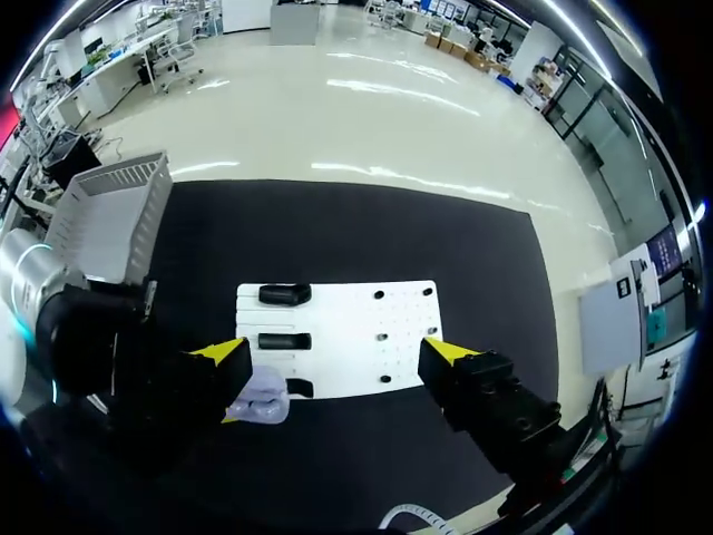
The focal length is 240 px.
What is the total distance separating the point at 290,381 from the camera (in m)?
0.262

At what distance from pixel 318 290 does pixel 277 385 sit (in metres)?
0.200

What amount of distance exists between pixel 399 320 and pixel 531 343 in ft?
1.064

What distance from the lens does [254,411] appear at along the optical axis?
12.0cm

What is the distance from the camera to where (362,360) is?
296 millimetres

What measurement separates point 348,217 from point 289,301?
6.66 inches

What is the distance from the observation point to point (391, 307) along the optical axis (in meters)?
0.330

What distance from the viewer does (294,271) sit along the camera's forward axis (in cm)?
33.2

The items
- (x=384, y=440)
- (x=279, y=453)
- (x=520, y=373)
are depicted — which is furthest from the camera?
(x=520, y=373)

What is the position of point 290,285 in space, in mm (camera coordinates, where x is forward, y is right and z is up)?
(296, -67, -33)

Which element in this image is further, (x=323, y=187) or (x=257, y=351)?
(x=323, y=187)

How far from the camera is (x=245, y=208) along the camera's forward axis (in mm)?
358

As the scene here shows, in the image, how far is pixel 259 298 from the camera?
28.3 centimetres

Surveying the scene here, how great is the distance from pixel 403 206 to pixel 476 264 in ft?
0.573

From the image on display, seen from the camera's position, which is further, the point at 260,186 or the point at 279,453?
the point at 260,186

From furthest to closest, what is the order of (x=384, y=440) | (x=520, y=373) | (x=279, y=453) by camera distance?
(x=520, y=373) → (x=384, y=440) → (x=279, y=453)

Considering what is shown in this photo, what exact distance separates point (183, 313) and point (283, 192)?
0.254 meters

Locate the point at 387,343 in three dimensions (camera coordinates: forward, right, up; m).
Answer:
(0.309, 0.061, -0.116)

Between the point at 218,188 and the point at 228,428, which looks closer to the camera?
the point at 228,428

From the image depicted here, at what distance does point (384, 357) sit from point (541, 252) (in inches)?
19.71

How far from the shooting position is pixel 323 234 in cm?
36.1

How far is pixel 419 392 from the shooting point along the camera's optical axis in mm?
293

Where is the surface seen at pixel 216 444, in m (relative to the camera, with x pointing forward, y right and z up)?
(0.217, -0.176, -0.257)
